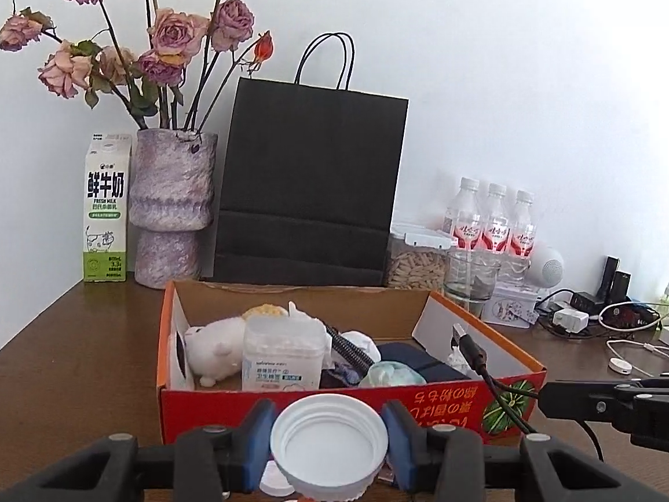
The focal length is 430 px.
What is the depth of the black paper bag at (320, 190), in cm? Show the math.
Actual size ≈ 25.1 cm
Edges: (223, 178), (393, 200)
Size in the image = sqrt((393 - 223)^2 + (200 - 178)^2) = 171 px
Distance = focal length * actual size / size in the image = 430 * 25.1 / 171 = 63.1 cm
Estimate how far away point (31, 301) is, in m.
0.715
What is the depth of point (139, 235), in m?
0.622
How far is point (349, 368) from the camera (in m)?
0.393
